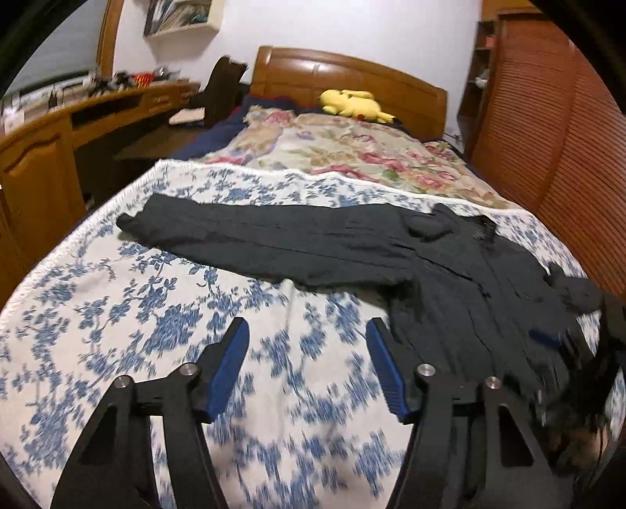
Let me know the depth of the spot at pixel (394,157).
Around 87.3 centimeters.
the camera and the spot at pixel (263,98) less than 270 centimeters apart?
Yes.
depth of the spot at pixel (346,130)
Around 107.0 centimeters.
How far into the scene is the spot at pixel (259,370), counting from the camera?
Around 17.8 centimeters.
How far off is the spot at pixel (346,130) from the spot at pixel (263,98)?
Around 54.9 centimeters.
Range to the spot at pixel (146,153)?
Around 73.6 centimeters.
